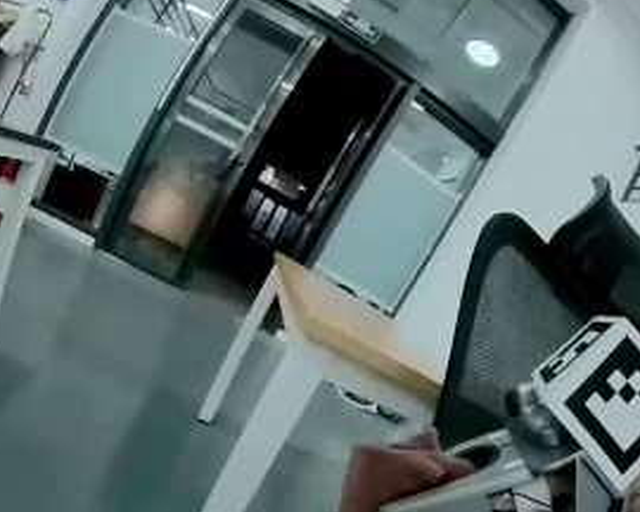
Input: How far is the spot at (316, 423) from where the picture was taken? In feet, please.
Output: 6 ft.
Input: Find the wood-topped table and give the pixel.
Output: (354, 330)
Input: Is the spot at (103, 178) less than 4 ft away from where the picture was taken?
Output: No.
